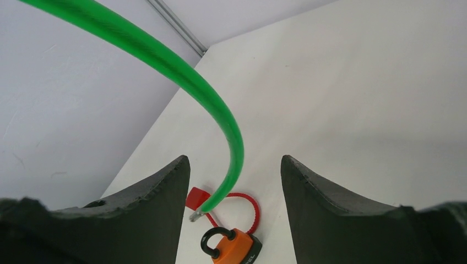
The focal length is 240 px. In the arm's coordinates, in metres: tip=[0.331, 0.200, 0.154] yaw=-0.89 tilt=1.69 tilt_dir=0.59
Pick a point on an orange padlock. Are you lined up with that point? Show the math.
Orange padlock: pixel (237, 249)
Going straight down, the gripper lands at: (331, 240)
Error right in the image ≈ -0.091 m
Error up in the image ≈ 0.004 m
Image right, in the arm's axes = (cos(yaw), sin(yaw)) = (cos(-0.89), sin(-0.89)) = (0.629, -0.777)
Image up, in the arm's axes = (-sin(yaw), cos(yaw)) = (0.777, 0.629)
Move = error right · image right + error up · image up = -0.091 · (0.629, -0.777) + 0.004 · (0.777, 0.629) = (-0.054, 0.073) m
Target = tip + move = (0.331, 0.200) + (-0.054, 0.073) = (0.277, 0.273) m
Length of the move = √((-0.054)² + 0.073²) = 0.091 m
Lined up (within 0.02 m)? 0.091 ≥ 0.02, so no
